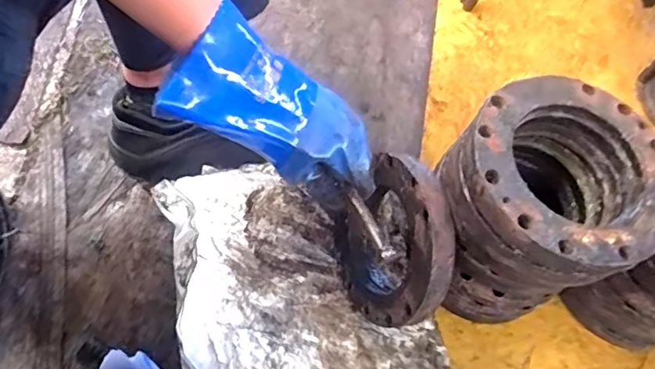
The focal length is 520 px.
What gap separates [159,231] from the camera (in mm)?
685

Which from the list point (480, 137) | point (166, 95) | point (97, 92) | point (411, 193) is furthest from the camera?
point (97, 92)

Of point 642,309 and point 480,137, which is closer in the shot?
point 480,137

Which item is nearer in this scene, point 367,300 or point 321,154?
point 321,154

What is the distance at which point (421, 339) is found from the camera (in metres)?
0.644

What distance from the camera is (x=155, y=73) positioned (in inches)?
23.40

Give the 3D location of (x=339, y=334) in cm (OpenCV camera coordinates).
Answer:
(1.5, 18.5, 63.8)

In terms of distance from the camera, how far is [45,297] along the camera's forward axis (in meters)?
0.633

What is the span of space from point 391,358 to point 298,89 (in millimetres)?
362

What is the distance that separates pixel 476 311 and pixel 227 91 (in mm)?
411

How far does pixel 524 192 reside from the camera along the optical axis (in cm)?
46.8

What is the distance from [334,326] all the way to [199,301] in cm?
16.8

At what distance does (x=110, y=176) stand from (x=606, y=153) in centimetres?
61.1

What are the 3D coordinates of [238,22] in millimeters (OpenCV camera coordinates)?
(-67, -123, 393)

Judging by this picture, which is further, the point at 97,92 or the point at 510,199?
the point at 97,92

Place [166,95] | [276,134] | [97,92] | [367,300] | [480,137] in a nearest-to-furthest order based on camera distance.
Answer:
[166,95] < [276,134] < [480,137] < [367,300] < [97,92]

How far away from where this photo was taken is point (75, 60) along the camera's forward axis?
2.540 ft

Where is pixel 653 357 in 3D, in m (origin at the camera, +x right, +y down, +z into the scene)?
(0.431, 0.229, 0.689)

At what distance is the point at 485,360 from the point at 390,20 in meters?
0.563

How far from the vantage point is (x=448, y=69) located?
86.8 cm

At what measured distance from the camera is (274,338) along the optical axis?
24.63 inches

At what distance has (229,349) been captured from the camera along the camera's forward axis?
0.610m

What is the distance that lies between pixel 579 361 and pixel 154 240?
22.72 inches
